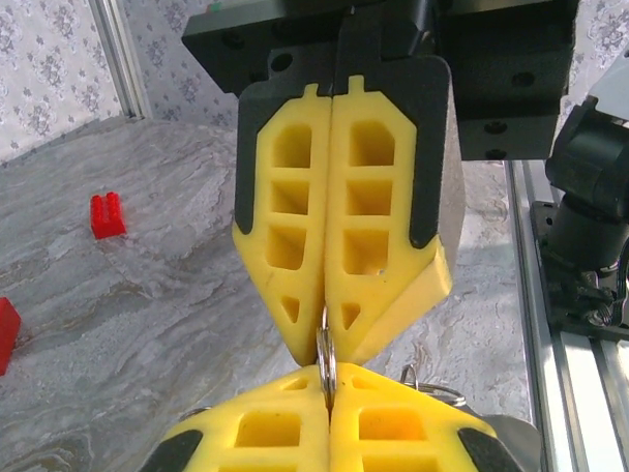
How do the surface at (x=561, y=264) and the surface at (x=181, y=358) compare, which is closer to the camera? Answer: surface at (x=181, y=358)
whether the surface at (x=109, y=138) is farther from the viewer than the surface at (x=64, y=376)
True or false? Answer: True.
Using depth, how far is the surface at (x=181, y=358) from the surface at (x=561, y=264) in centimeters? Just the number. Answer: 35.1
